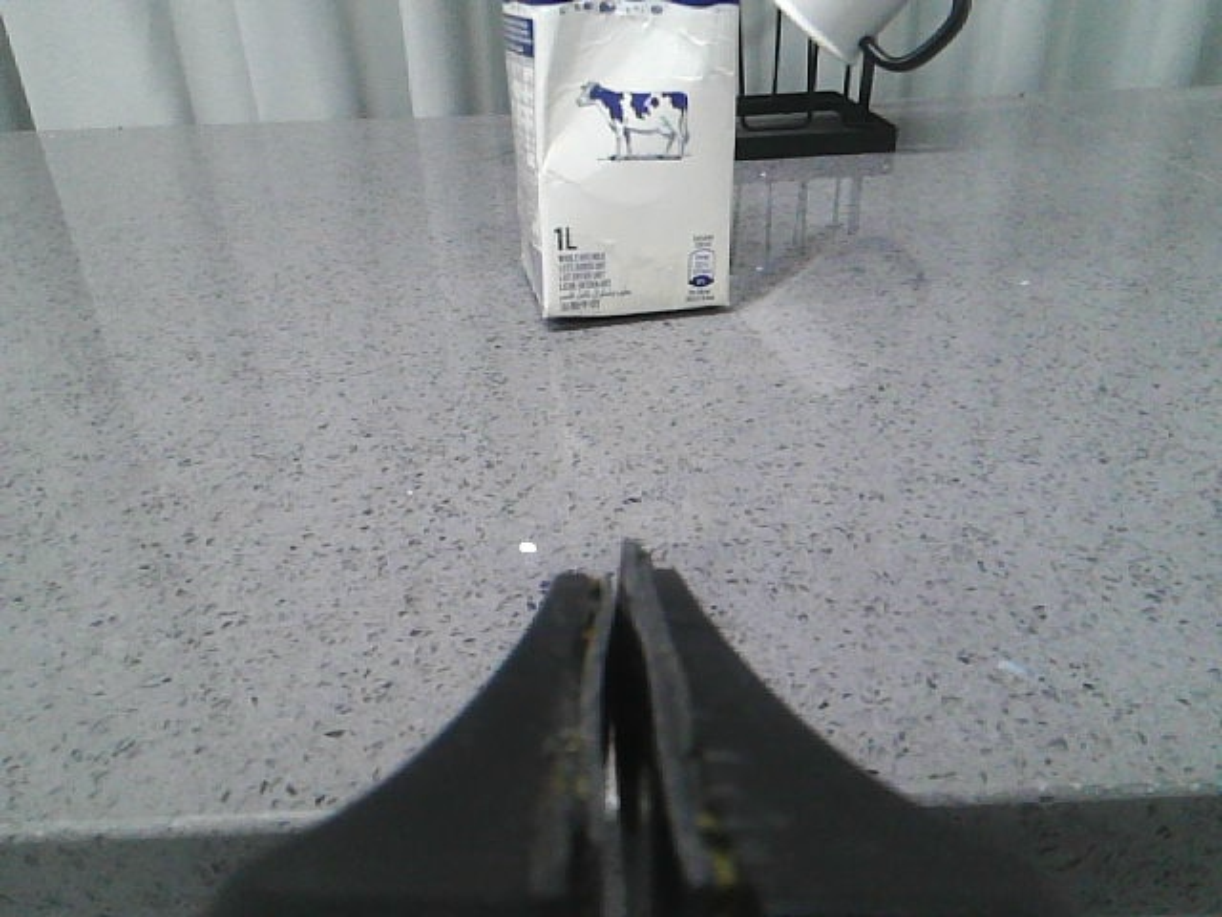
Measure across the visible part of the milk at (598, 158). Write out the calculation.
Actual size ~ 8.0 cm
Edges: (516, 158), (732, 158)
Size in the image = 732 - 516 = 216 px
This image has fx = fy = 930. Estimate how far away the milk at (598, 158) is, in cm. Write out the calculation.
Depth = focal length * actual size / size in the image = 930 * 8.0 / 216 = 34.4 cm
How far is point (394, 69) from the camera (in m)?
0.73
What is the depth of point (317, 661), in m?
0.20
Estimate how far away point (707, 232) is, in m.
0.35
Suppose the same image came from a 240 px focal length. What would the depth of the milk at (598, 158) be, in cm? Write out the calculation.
Depth = focal length * actual size / size in the image = 240 * 8.0 / 216 = 8.9 cm
